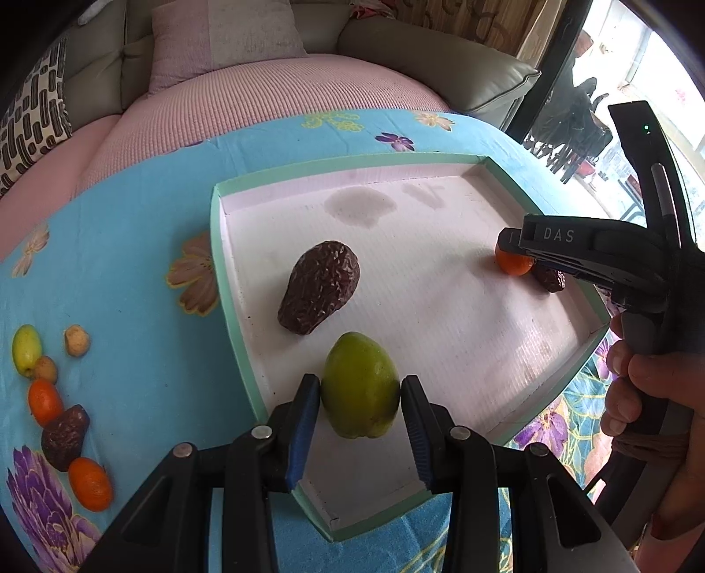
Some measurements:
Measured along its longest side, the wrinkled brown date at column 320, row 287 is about 56mm.
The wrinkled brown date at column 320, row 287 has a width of 35mm.
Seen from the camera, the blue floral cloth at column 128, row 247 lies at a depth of 165mm.
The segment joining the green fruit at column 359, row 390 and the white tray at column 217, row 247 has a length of 117mm.
